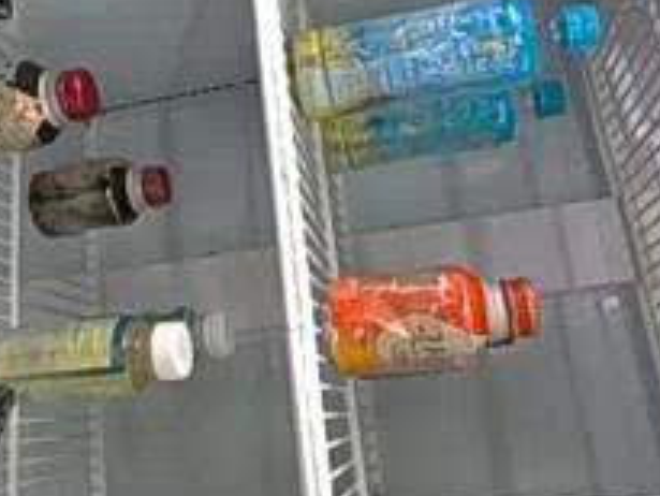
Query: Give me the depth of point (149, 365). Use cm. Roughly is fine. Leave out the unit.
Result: 48
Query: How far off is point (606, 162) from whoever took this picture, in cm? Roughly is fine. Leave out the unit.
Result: 74
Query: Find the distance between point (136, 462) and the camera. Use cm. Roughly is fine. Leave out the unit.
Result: 73
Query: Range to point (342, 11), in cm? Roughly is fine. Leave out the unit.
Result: 66
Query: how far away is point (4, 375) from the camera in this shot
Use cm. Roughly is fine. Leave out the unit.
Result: 47
